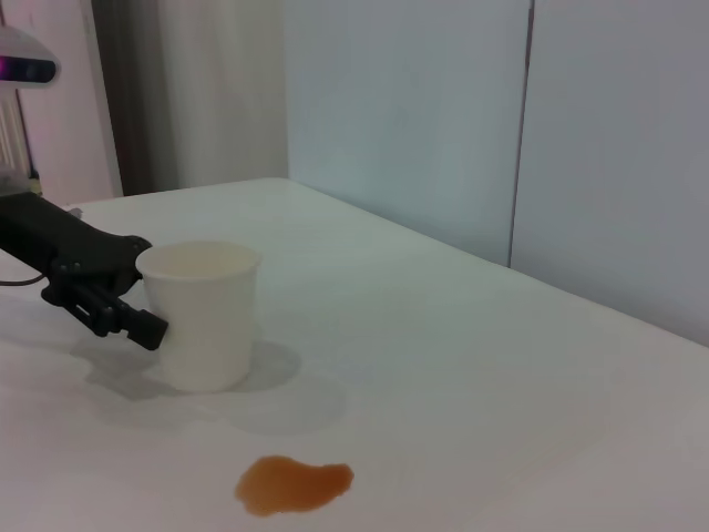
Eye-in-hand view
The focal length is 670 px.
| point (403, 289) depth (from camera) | 591 millimeters |
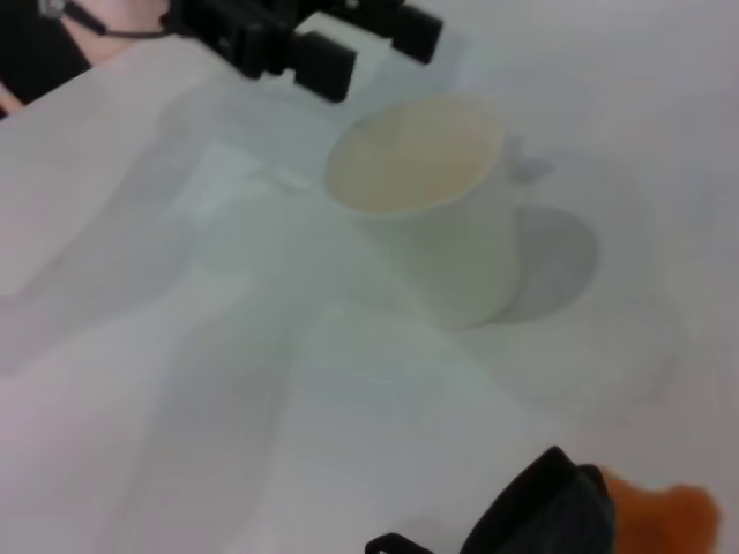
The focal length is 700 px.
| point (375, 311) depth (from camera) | 336 millimeters |
